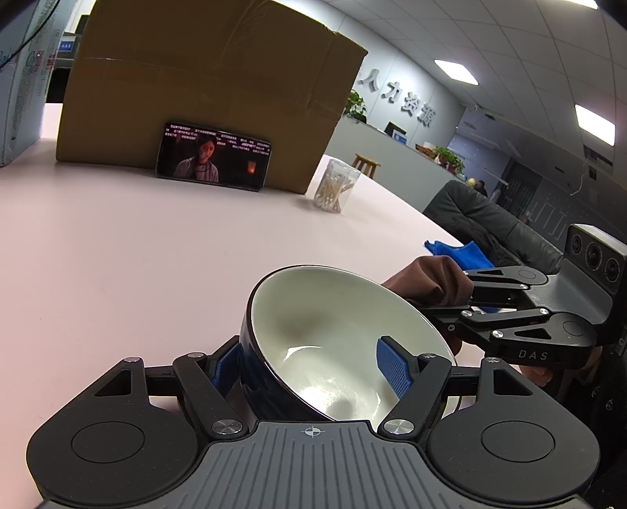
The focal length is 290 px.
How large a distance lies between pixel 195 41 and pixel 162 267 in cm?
28.2

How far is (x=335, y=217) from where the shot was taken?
0.434 meters

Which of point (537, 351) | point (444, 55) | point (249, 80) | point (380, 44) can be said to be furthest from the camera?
point (380, 44)

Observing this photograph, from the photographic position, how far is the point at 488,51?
2.138m

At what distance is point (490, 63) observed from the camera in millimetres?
2394

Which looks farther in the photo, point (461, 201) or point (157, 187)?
point (461, 201)

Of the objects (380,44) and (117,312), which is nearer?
(117,312)

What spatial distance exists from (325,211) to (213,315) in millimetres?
300

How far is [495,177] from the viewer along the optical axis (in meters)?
4.743

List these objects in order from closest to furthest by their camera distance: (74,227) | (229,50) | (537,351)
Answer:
(537,351) < (74,227) < (229,50)

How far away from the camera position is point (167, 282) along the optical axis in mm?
182

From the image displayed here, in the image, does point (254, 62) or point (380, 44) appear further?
point (380, 44)

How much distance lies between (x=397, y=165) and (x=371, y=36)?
219.3cm

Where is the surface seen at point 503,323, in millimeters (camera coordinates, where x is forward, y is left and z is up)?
(151, -116, -32)

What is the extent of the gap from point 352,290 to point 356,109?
12.119 feet

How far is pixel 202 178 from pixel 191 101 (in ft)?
0.340

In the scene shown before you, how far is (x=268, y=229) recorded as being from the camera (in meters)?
0.311

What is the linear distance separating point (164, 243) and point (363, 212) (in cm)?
38.2

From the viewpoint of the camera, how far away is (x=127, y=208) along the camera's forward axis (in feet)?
0.760

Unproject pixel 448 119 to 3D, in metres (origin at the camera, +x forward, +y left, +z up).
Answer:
(4.597, -2.535, 2.885)

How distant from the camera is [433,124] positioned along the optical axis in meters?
4.534

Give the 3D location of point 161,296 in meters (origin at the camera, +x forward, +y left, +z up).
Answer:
(0.169, 0.100, -0.017)

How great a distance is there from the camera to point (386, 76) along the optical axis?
364.7cm
